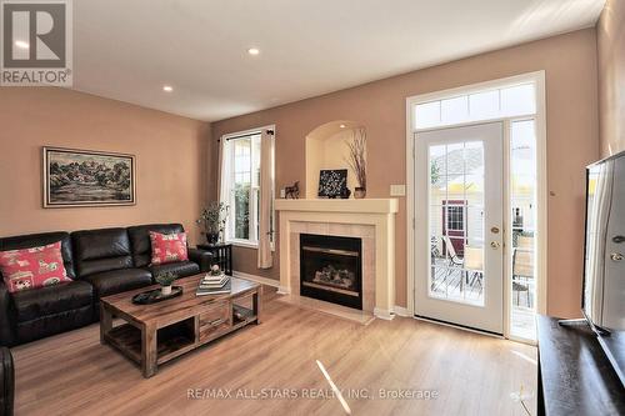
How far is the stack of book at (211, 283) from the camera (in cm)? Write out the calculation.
Opposite edges: (196, 288), (231, 286)
True span ≈ 33.9 cm
Span in pixels = √((231 − 196)² + (288 − 286)²) = 35 px
Focal length ≈ 290 px
Depth = focal length × true span / span in pixels = 290 × 33.9 / 35 = 280.9 cm
